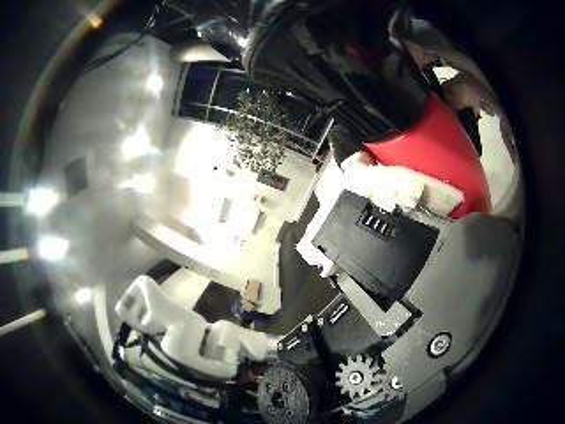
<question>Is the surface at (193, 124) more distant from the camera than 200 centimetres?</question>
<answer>Yes</answer>
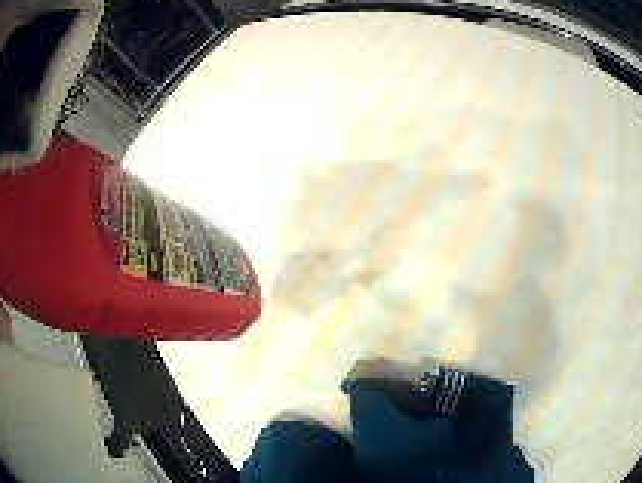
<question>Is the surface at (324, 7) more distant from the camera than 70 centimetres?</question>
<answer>Yes</answer>
